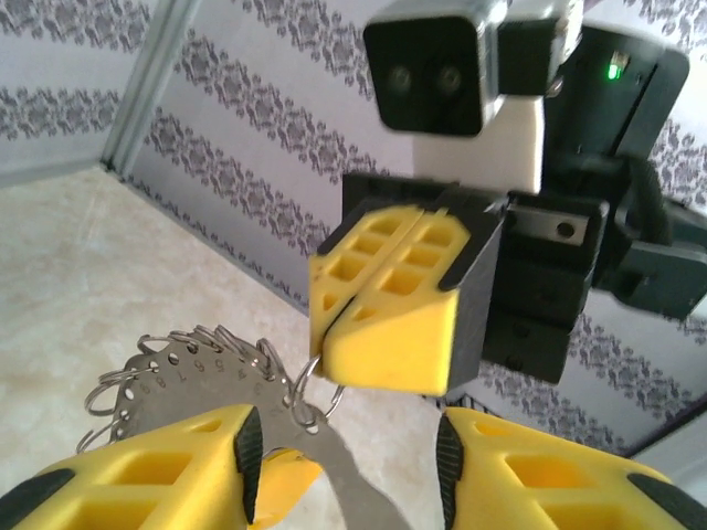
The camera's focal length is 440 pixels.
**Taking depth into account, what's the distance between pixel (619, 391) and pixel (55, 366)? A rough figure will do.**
786 millimeters

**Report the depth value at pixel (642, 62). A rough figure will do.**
187 millimeters from the camera.

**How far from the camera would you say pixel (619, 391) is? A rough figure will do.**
Looks like 705 millimeters.

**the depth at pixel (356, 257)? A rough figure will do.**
Maybe 138 millimeters.

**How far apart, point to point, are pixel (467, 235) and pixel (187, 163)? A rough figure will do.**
That's roughly 683 millimeters.

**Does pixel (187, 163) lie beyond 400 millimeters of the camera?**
yep

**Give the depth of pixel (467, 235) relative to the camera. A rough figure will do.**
Maybe 135 millimeters.

